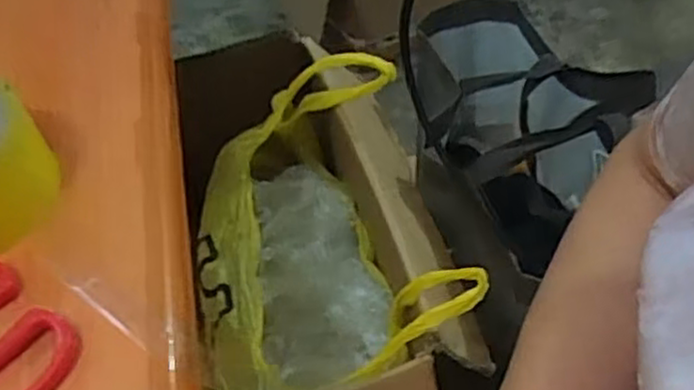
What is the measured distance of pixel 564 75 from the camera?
62.5 centimetres

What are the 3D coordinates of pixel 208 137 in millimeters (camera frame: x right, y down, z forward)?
(-120, -51, 688)

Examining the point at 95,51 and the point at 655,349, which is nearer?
the point at 655,349

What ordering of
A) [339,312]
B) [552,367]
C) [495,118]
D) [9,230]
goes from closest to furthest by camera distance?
[552,367] < [9,230] < [339,312] < [495,118]

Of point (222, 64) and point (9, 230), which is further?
point (222, 64)

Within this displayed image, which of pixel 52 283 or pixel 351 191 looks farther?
pixel 351 191

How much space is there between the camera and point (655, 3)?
4.878 feet

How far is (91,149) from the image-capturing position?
16.76 inches

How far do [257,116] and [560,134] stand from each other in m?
0.269

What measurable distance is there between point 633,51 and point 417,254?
3.416ft

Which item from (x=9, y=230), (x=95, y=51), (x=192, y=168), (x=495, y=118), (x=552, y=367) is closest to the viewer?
(x=552, y=367)

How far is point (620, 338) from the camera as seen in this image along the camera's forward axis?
35.1cm

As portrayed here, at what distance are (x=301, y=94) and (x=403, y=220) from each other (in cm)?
16.0

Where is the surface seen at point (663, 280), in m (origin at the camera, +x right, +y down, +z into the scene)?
(0.103, 0.028, 0.234)

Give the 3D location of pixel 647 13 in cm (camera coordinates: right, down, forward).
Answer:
(61.3, -37.1, 147.1)

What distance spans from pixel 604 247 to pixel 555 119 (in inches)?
16.12

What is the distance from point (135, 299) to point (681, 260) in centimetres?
24.2

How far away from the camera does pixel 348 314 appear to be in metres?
0.611

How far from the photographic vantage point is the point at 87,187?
16.06 inches

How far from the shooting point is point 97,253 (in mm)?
378

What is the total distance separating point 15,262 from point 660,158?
30.6cm

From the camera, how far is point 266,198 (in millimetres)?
651

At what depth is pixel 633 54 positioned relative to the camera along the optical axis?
1.420 m
